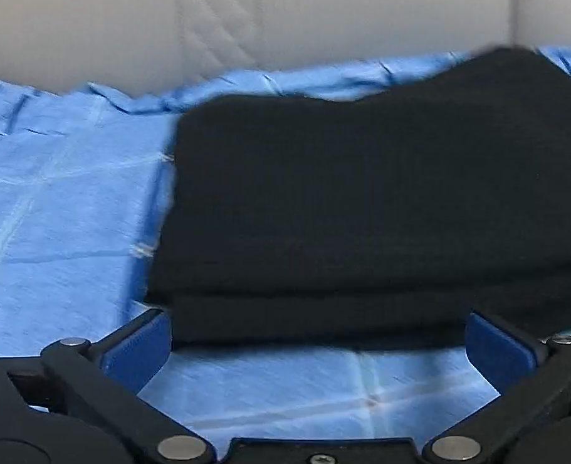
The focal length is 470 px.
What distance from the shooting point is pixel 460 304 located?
169 mm

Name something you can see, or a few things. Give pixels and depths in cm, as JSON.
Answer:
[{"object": "pants", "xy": [412, 205], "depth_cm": 20.6}]

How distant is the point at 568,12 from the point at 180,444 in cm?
62.7

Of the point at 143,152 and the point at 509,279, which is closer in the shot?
the point at 509,279

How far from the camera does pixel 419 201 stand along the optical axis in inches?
8.18

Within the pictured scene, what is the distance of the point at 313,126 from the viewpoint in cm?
26.7

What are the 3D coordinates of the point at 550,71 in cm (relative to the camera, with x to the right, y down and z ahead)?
(20.4, -12.3, 30.7)

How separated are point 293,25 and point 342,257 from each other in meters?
0.373

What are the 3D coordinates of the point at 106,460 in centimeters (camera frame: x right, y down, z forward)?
(-2.6, 3.3, 5.8)

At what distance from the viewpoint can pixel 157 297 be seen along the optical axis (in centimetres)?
18.4

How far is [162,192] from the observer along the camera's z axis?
0.324m

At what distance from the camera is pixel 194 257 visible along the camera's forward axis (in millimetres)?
189

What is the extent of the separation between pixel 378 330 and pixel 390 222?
50mm

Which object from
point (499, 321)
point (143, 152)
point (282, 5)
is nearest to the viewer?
point (499, 321)

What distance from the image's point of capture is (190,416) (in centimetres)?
17.5

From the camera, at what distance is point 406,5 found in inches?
18.46

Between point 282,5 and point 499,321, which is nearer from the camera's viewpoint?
point 499,321

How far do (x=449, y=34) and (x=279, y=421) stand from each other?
1.553 feet
